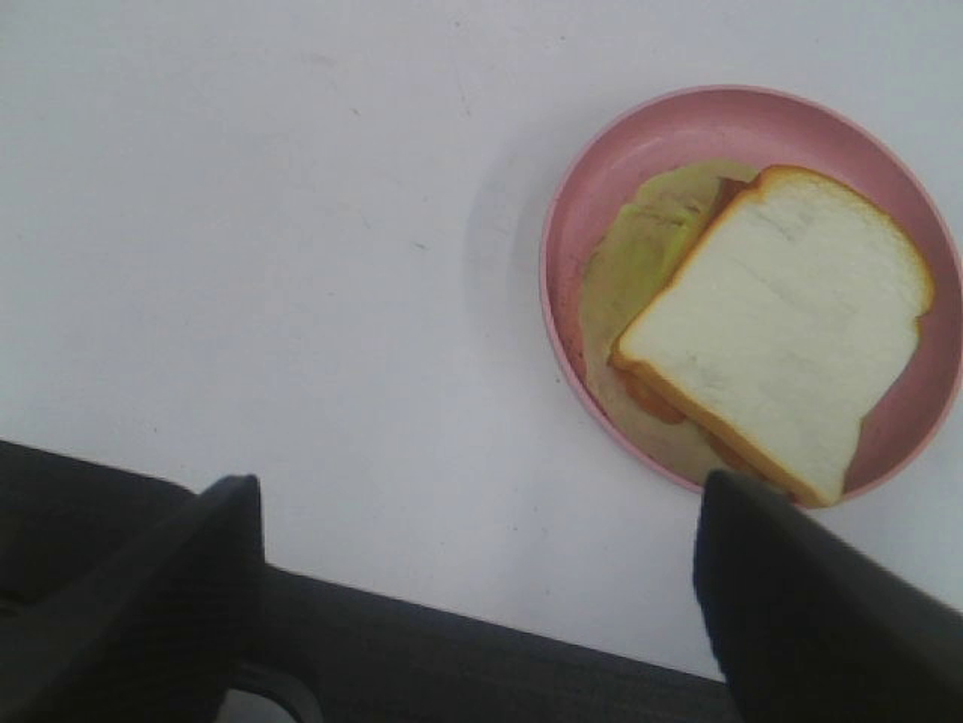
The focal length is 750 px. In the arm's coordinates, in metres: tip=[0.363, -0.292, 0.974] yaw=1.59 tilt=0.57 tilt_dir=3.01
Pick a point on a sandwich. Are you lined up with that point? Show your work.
Sandwich: pixel (774, 347)
Spot straight below the gripper: (421, 496)
Error right in the image ≈ 0.151 m
Error up in the image ≈ 0.064 m
Image right, in the arm's axes = (cos(yaw), sin(yaw)) = (cos(1.59), sin(1.59)) = (-0.019, 1.000)
Image up, in the arm's axes = (-sin(yaw), cos(yaw)) = (-1.000, -0.019)
Move = error right × image right + error up × image up = 0.151 × (-0.019, 1.000) + 0.064 × (-1.000, -0.019) = (-0.067, 0.150) m
Target = tip + move = (0.363, -0.292) + (-0.067, 0.150) = (0.296, -0.142) m
Distance to move = √((-0.067)² + 0.150²) = 0.164 m
Lined up (within 0.02 m)? 0.164 ≥ 0.02, so no
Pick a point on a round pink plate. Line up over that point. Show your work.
Round pink plate: pixel (580, 226)
Spot straight below the gripper: (421, 496)
Error right in the image ≈ 0.080 m
Error up in the image ≈ 0.133 m
Image right, in the arm's axes = (cos(yaw), sin(yaw)) = (cos(1.59), sin(1.59)) = (-0.019, 1.000)
Image up, in the arm's axes = (-sin(yaw), cos(yaw)) = (-1.000, -0.019)
Move = error right × image right + error up × image up = 0.080 × (-0.019, 1.000) + 0.133 × (-1.000, -0.019) = (-0.135, 0.077) m
Target = tip + move = (0.363, -0.292) + (-0.135, 0.077) = (0.228, -0.215) m
Distance to move = √((-0.135)² + 0.077²) = 0.155 m
Lined up before the move (within 0.02 m)? 0.155 ≥ 0.02, so no
